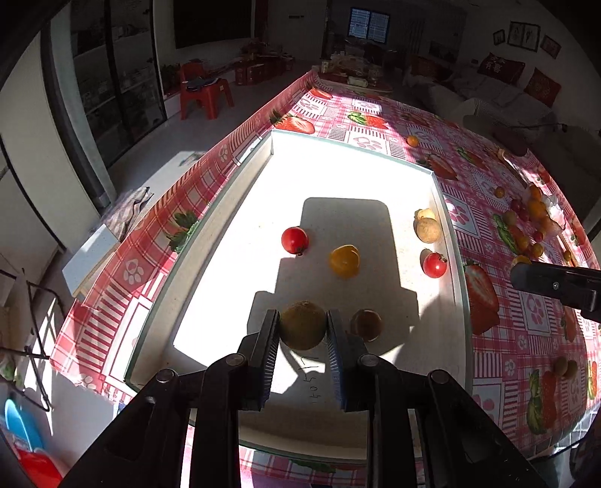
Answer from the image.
Q1. How much distance separates the camera from the brownish-green round fruit at (302,324), in millimetres?
A1. 106

Q2. what is distance of the spot at pixel (426,230) to the camera
Report lengths in millimetres.
A2. 200

Q3. How much farther than the spot at pixel (320,446) is the white tray at (449,229) from the camera, in millimetres?
A3. 81

